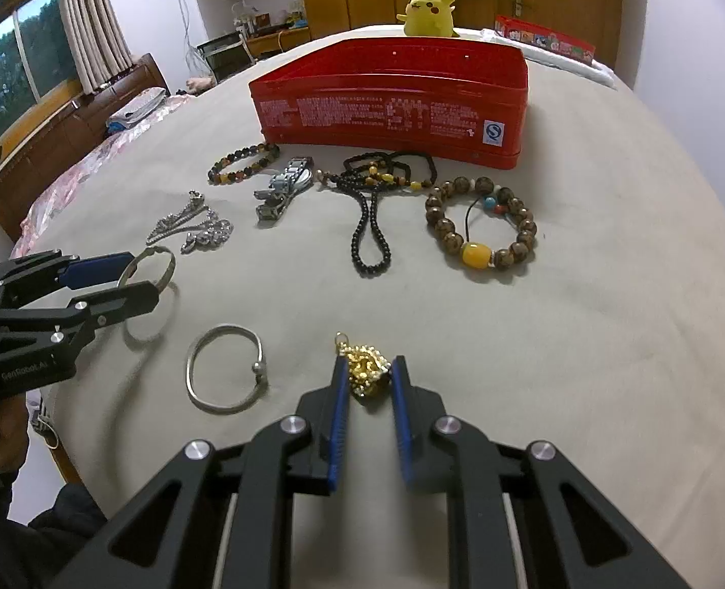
**Which has the larger distance to the camera, the spot at column 577, row 258 or the spot at column 556, row 522?**
The spot at column 577, row 258

**The spot at column 194, row 193 from the spot at column 469, row 342, distance? (in cm) Roughly is fine.**
Roughly 24 cm

**depth from camera for the spot at column 469, row 342
(in cm) Roughly is fine.**
Roughly 14 cm

**Quick one: depth of the spot at column 194, row 193? (in cm) Roughly is fine.**
Roughly 23 cm

**Camera-to-spot at column 155, row 335 range? (in cm) Roughly is fine.**
Roughly 16 cm

**What's the camera's distance to the spot at column 524, row 95? (in cm) Roughly is fine.**
Roughly 16 cm

**Distance, the spot at column 155, row 335 to the spot at column 577, row 258? (in cm) Roughly is fine.**
Roughly 26 cm

**Give me the range from the camera to the spot at column 178, row 347. (in cm) Roughly is fine.**
Roughly 15 cm

